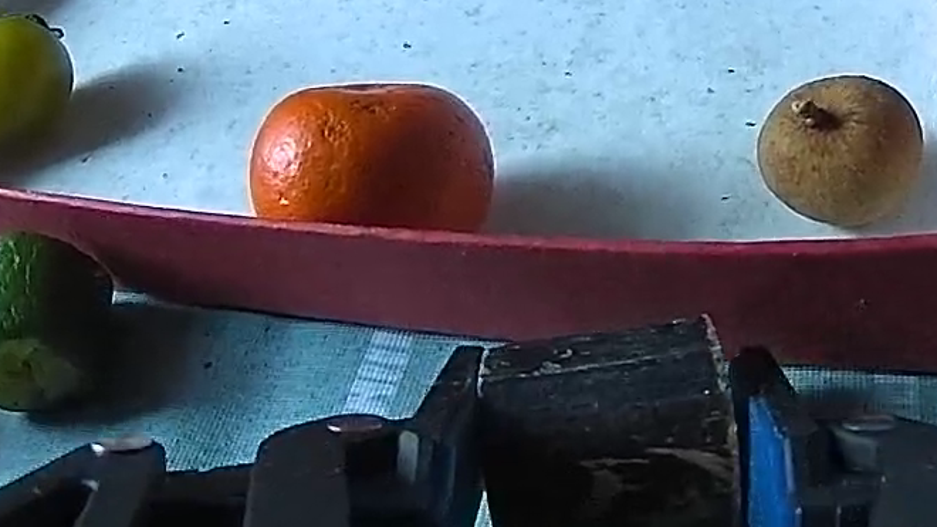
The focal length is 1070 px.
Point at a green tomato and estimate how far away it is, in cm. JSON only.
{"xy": [9, 80], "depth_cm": 23.7}
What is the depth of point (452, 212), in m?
0.181
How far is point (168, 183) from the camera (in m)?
0.233
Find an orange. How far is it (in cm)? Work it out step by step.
Location: (403, 156)
Opposite edges: (252, 149), (493, 160)
Size in the image = √((493 − 252)² + (160 − 149)²) = 241 px
Real size ≈ 4.3 cm
Depth = focal length × real size / size in the image = 1070 × 4.3 / 241 = 19.1 cm
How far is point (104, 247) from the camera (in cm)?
19.1
